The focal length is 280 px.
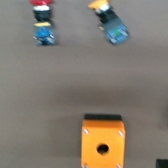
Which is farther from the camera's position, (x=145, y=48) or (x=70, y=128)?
(x=70, y=128)

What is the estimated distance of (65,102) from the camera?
545 mm

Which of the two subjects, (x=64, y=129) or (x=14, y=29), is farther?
(x=64, y=129)

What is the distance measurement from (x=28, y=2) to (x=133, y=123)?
0.297m

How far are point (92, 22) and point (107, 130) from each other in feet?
0.621

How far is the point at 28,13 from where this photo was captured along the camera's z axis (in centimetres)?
49.7

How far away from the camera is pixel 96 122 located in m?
0.521

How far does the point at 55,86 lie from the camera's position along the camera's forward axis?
0.536m

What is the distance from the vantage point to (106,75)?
0.524 meters

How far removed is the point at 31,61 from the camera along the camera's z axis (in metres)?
0.523

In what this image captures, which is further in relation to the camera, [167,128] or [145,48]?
[167,128]

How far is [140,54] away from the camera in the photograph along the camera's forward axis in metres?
0.510

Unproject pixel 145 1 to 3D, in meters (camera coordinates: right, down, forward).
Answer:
(0.106, -0.144, 0.481)

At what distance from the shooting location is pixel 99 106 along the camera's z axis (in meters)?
0.544

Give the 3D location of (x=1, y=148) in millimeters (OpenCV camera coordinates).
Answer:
(-163, 128, 581)

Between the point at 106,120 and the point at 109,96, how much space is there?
0.045 m

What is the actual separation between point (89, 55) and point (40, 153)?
22.2cm
